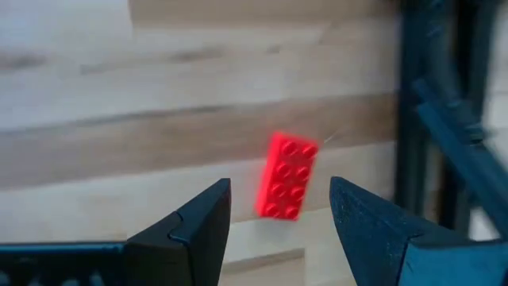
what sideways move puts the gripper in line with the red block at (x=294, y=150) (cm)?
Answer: 1.5 centimetres right.
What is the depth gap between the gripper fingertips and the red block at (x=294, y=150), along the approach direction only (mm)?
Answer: 86 millimetres.
